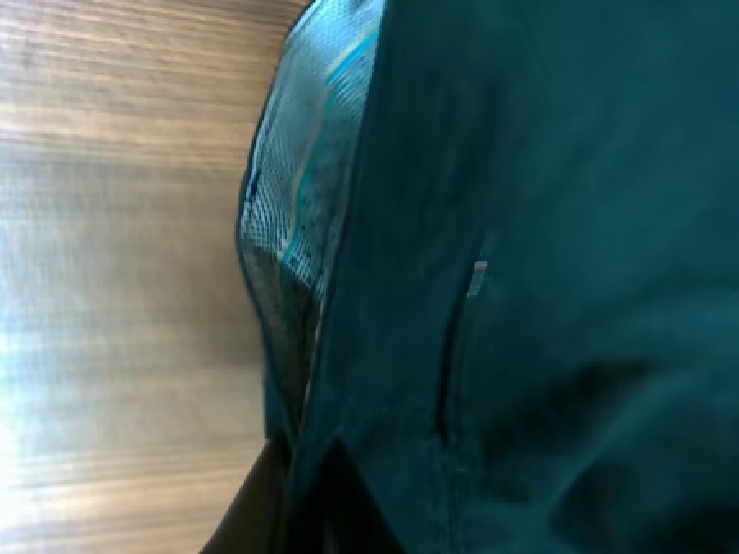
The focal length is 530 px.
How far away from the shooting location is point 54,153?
0.520ft

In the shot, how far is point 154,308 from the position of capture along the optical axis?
0.630 ft

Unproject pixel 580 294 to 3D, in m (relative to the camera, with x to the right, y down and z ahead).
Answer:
(0.104, 0.009, 0.278)

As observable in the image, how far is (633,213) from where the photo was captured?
0.276m

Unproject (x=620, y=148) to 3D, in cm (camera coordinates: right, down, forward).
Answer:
(11.8, -6.1, 26.5)

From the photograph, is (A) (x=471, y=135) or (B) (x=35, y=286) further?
(A) (x=471, y=135)

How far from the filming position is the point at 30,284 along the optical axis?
0.169 m

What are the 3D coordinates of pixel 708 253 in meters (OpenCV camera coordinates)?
(0.175, -0.012, 0.296)

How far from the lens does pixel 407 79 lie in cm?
22.2

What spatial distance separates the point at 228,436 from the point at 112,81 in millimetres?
150

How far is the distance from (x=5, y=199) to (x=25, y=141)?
0.020m

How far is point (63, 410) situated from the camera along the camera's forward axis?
0.190m

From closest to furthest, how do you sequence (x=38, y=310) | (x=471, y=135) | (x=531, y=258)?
(x=38, y=310) < (x=471, y=135) < (x=531, y=258)

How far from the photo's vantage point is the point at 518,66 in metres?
0.237

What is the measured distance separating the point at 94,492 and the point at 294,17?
0.201 m

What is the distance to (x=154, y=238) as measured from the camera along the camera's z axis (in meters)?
0.183

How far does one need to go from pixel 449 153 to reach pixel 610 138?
3.21 inches

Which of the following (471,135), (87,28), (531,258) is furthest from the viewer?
(531,258)

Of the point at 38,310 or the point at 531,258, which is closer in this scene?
the point at 38,310

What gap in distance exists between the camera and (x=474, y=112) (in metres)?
0.237

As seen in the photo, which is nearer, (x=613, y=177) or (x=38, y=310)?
(x=38, y=310)

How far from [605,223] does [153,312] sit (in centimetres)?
21.5
